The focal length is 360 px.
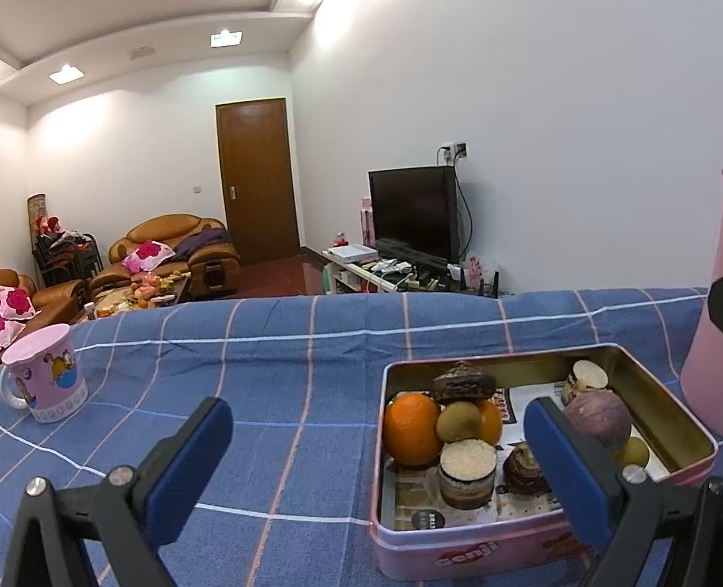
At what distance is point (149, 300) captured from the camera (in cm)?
175.2

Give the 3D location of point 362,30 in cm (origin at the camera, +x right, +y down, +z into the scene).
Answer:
(-1.8, -196.3, 210.3)

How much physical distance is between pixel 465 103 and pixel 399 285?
36.65 inches

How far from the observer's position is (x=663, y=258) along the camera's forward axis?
2.517 ft

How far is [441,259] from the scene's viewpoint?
1620 mm

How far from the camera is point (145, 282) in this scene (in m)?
1.970

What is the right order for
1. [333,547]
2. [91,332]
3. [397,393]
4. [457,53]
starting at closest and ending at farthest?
[333,547]
[397,393]
[91,332]
[457,53]

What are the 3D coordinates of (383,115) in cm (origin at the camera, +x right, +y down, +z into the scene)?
(13.9, -118.3, 212.9)

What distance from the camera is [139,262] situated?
2889 mm

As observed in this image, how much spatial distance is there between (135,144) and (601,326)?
4.593 meters

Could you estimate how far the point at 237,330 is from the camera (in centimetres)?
34.3

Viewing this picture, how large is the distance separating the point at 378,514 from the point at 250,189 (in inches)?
173.64

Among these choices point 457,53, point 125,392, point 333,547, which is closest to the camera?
point 333,547

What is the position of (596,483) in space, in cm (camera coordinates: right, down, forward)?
(5.3, 4.3, 5.8)

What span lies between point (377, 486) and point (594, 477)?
0.372 ft

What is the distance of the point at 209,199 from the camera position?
3898 mm

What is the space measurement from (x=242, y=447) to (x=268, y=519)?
77 millimetres

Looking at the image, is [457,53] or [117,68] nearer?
[457,53]

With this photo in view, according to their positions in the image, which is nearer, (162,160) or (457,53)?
(457,53)

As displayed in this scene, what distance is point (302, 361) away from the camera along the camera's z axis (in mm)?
315

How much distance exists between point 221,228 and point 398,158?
2.202m

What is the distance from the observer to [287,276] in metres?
3.771
